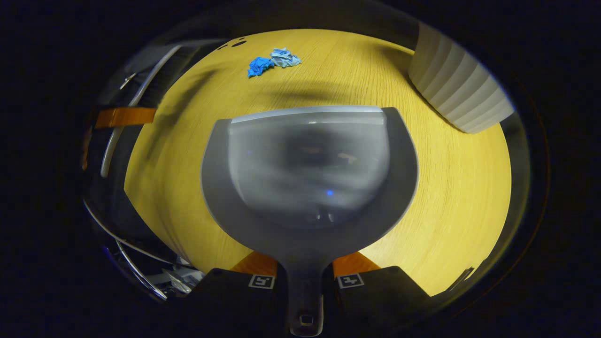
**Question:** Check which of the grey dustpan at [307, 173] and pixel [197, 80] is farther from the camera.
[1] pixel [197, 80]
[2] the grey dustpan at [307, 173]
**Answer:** 1

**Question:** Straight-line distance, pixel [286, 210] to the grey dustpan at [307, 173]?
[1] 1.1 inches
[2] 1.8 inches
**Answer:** 2

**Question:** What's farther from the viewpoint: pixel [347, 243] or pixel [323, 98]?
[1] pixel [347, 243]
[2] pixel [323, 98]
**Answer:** 2

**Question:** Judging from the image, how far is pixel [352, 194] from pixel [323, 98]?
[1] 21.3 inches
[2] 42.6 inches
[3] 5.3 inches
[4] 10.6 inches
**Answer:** 3

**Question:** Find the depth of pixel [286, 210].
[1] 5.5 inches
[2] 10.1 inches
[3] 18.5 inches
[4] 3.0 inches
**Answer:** 1

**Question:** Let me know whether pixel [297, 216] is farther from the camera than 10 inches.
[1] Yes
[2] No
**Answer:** 2

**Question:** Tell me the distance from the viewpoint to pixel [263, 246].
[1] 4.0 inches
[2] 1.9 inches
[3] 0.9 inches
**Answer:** 1

